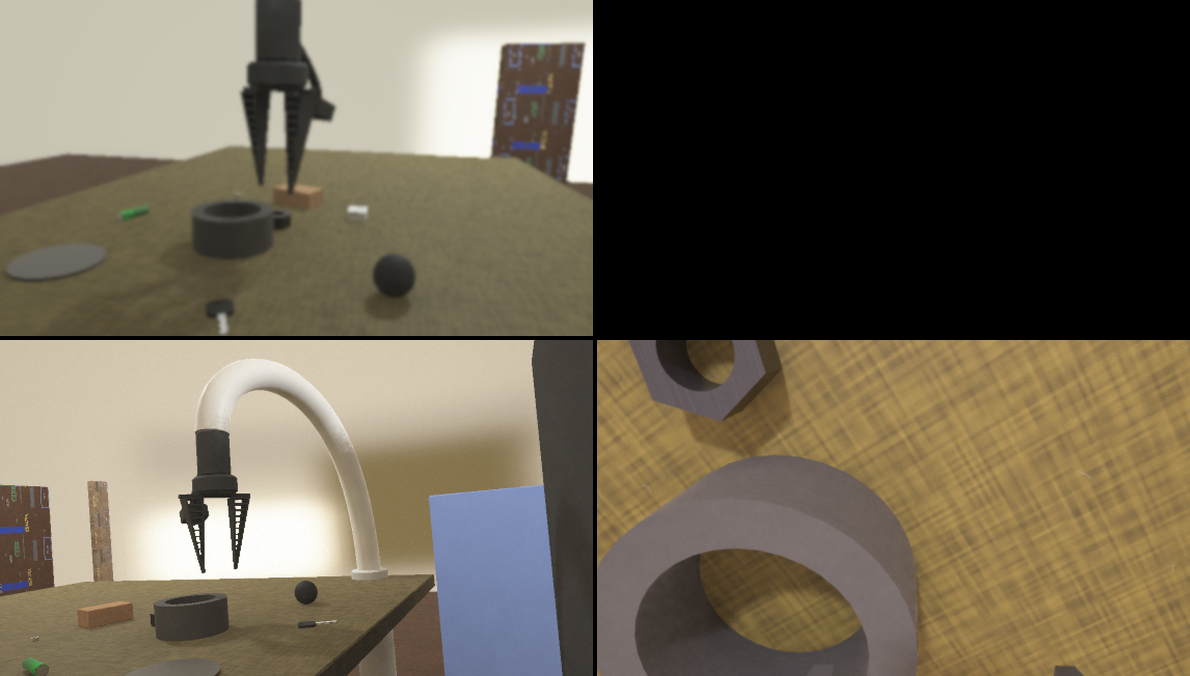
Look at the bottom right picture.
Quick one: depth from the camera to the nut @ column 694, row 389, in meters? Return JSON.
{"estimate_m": 0.146}
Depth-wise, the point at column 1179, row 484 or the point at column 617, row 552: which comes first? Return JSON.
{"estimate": "point at column 617, row 552"}
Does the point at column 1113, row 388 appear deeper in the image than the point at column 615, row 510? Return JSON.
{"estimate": false}
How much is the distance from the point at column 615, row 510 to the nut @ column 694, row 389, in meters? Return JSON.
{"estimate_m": 0.072}
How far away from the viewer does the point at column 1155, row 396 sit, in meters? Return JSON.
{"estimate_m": 0.160}
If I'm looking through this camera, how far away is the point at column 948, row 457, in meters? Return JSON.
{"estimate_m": 0.170}
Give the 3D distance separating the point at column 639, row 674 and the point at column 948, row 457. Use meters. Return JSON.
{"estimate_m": 0.131}
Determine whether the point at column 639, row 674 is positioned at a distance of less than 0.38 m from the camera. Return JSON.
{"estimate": true}
